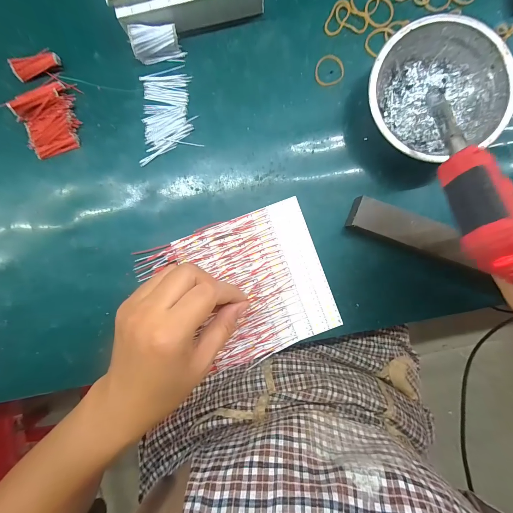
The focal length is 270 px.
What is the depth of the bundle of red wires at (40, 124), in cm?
27.6
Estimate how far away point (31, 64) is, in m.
0.273
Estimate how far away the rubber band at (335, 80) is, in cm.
28.1
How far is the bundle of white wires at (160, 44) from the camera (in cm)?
27.1
